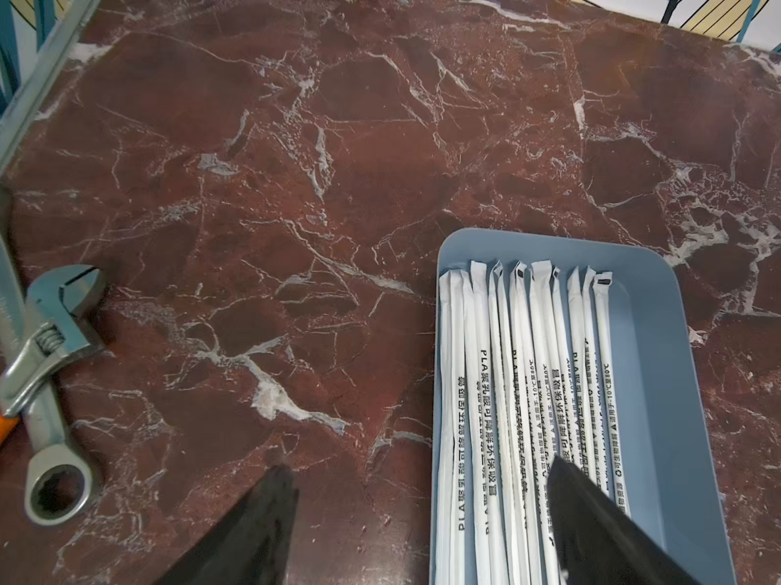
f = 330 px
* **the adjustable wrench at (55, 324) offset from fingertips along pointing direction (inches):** 4
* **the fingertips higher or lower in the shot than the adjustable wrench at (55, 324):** lower
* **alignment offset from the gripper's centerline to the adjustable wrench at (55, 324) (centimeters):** left: 22 / down: 2
